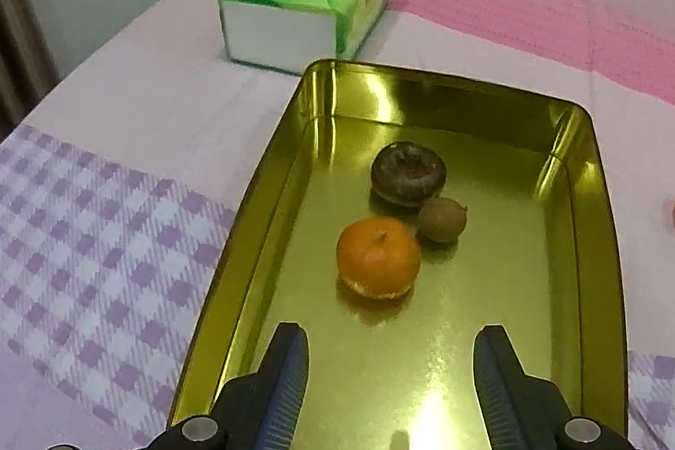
width of the tangerine near x=379, y=254 - 41 mm
farther target (the glossy gold metal tray near x=392, y=436, the dark brown fruit near x=410, y=172) - the dark brown fruit
the dark brown fruit near x=410, y=172 width - 41 mm
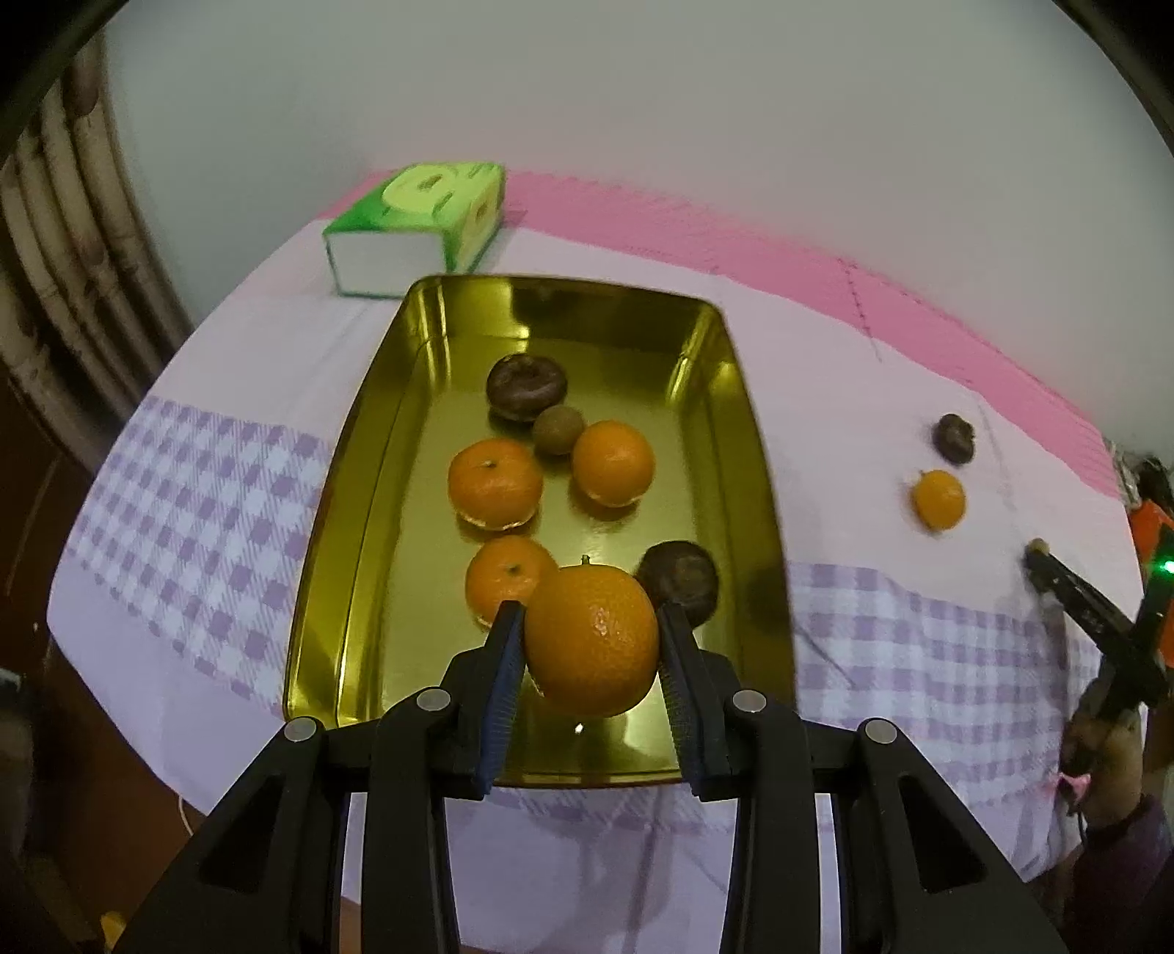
farther target (the gold tray near x=381, y=617, the green tissue box near x=434, y=216) - the green tissue box
